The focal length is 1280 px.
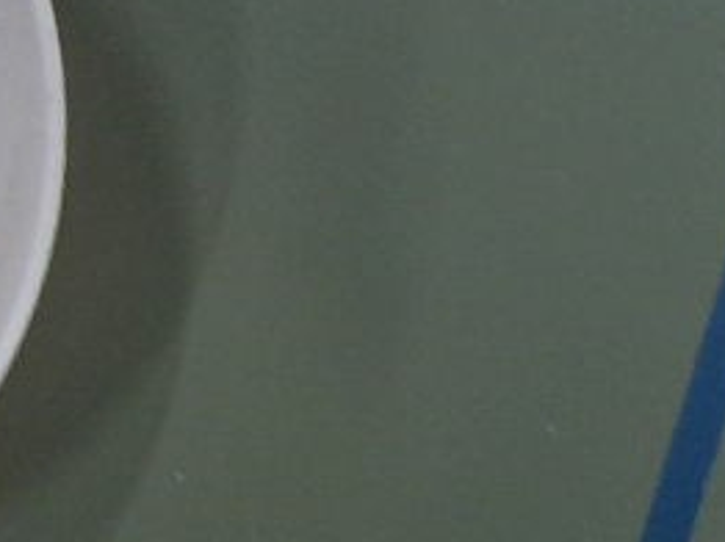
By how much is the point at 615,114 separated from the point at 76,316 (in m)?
0.117

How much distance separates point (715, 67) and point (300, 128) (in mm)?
87

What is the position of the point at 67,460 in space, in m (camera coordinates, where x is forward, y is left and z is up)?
(0.258, 0.058, -0.038)

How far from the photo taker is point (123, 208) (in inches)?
10.27

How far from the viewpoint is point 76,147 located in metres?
0.262

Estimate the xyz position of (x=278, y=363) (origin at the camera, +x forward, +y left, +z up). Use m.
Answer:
(0.260, 0.017, -0.019)

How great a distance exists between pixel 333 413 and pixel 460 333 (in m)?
0.031

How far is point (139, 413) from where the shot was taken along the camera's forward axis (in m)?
0.259

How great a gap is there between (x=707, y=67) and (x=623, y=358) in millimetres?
63

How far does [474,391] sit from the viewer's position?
0.857ft

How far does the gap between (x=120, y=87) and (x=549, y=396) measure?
106mm

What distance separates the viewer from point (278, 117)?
0.264 meters

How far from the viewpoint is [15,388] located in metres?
0.258

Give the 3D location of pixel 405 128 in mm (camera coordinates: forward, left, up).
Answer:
(265, -9, 29)

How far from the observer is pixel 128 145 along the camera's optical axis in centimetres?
26.2

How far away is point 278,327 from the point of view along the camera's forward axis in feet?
0.856

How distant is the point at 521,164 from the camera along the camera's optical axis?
0.868 ft

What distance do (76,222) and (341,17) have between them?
0.067 m
